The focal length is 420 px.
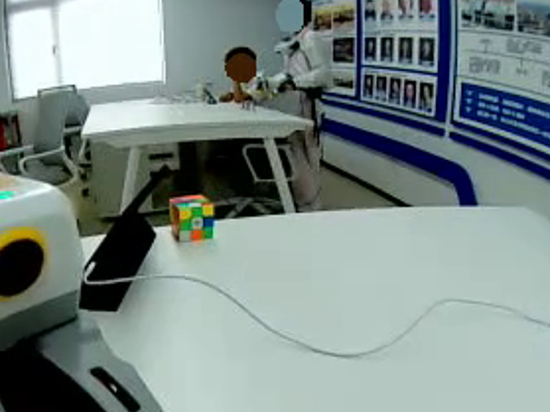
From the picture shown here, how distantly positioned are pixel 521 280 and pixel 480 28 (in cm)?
238.9

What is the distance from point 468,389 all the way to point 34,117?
174.34 inches

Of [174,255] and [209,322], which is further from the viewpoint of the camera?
[174,255]

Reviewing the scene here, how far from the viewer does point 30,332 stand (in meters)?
0.145

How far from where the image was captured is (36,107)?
12.233 feet

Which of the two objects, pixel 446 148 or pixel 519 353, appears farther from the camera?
pixel 446 148

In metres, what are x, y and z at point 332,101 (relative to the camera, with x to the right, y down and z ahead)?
(0.611, -1.096, 4.217)

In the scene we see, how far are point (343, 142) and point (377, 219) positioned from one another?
11.356ft

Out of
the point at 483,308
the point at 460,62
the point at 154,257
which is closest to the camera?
the point at 483,308

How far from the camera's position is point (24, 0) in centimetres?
338.1

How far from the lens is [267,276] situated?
21.10 inches

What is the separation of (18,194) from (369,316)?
1.365 ft

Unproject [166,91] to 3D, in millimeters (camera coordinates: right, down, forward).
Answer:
(-1100, -1274, 4290)

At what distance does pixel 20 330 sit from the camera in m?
0.138

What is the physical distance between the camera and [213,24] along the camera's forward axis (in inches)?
167.74

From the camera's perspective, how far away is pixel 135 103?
332.7 cm

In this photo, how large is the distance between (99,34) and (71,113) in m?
1.243

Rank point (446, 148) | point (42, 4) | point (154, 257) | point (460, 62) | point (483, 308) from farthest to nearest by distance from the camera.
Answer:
point (42, 4) → point (446, 148) → point (460, 62) → point (154, 257) → point (483, 308)

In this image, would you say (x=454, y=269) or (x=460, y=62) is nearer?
(x=454, y=269)

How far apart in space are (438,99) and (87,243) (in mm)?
2816

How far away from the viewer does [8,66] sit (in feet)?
11.487

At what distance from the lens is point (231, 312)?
45.2 centimetres

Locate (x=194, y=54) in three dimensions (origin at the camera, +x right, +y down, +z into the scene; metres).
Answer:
(-0.790, -1.687, 4.281)
